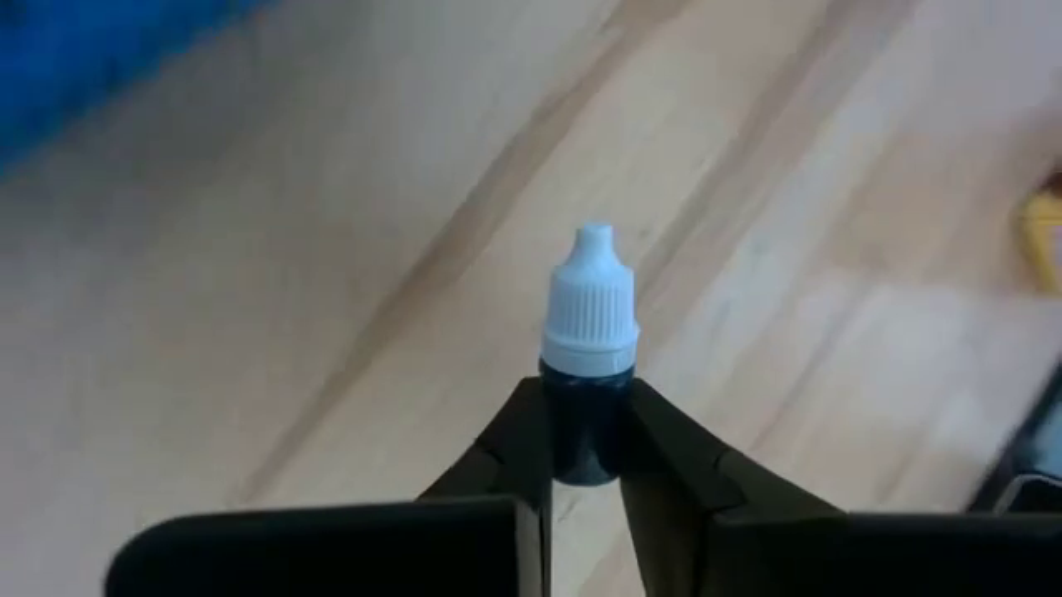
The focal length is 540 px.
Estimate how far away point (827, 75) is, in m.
0.158
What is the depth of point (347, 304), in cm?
11.9
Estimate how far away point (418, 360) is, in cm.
12.7
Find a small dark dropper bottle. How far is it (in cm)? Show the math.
Location: (591, 325)
Opposite edges: (573, 483), (603, 224)
Apparent size = sqrt((603 - 573)^2 + (483 - 224)^2) = 261 px
Actual size: about 4.6 cm
Distance from the camera = focal length * actual size / apparent size = 540 * 4.6 / 261 = 9.5 cm
